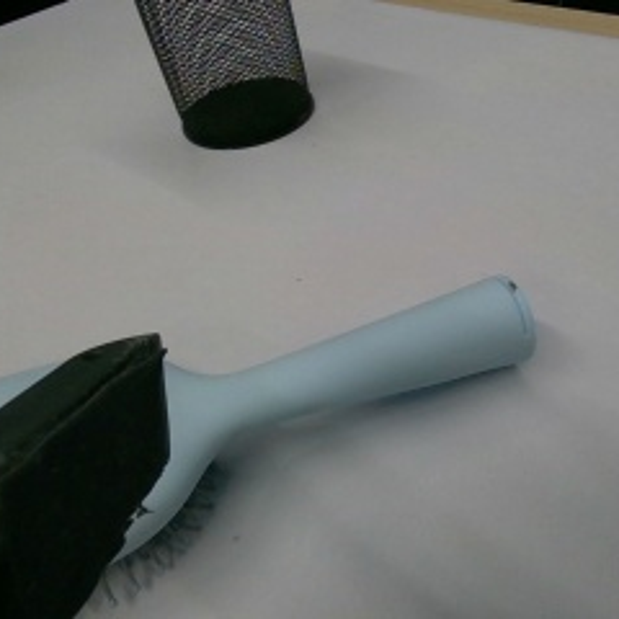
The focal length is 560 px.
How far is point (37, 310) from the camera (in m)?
0.248
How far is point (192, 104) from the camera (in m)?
0.315
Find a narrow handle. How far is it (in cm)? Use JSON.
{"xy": [462, 336], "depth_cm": 17.7}
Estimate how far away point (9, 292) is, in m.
0.260
